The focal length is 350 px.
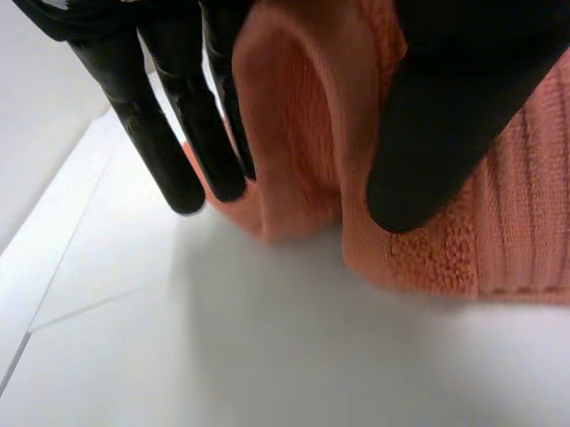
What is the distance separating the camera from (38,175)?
1.137 feet

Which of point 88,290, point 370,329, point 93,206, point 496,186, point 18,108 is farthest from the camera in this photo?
point 18,108

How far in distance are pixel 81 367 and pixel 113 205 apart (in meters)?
0.139

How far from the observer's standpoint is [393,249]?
114mm

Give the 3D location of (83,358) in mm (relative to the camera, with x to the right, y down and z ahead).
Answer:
(-93, 65, 159)

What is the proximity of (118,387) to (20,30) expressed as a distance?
477 mm

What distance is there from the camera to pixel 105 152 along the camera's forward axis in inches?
14.27

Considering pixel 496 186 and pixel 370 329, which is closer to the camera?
pixel 496 186

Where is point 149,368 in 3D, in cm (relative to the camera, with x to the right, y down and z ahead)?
(-5.6, 6.3, 14.3)

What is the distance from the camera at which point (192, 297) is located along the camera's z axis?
0.165 metres

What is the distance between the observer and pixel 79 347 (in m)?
0.165

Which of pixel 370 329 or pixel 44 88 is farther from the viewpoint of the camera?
pixel 44 88

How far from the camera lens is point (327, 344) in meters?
0.125

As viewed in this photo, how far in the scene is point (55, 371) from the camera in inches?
6.26

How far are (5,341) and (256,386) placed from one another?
155mm

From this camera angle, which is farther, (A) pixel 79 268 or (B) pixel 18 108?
(B) pixel 18 108

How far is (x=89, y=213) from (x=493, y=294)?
27.1 centimetres

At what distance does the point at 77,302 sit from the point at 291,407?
5.53 inches

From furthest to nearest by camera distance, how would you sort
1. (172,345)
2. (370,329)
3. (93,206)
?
(93,206) → (172,345) → (370,329)

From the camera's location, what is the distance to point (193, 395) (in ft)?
0.421

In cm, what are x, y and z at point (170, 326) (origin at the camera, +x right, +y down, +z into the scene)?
(-5.2, 4.9, 15.6)

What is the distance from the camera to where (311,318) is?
135 mm

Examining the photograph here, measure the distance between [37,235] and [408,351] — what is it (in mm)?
284
